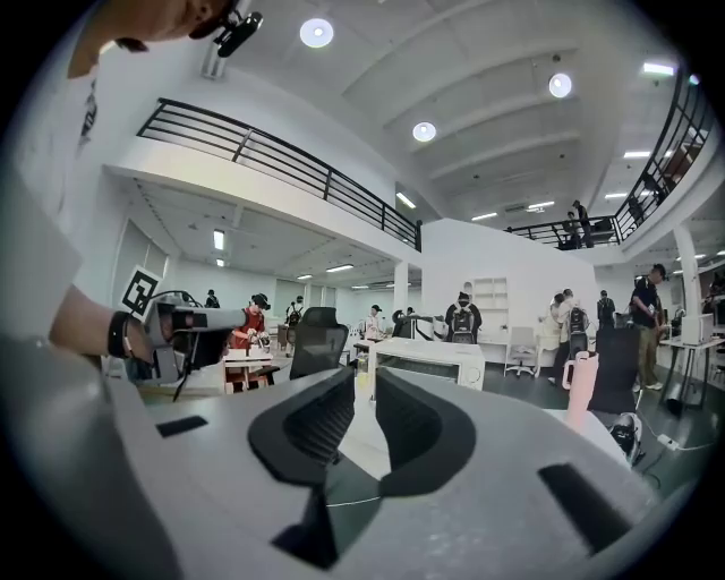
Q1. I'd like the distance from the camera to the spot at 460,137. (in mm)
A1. Somewhere near 3336 millimeters.

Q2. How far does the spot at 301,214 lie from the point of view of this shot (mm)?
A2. 2325 millimeters, roughly.

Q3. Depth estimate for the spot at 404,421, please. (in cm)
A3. The spot at 404,421 sits about 7.0 centimeters away.

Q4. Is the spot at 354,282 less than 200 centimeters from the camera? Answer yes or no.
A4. no

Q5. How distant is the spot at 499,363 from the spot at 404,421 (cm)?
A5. 408.9 centimeters or so.

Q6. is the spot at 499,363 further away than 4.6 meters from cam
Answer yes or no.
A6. no

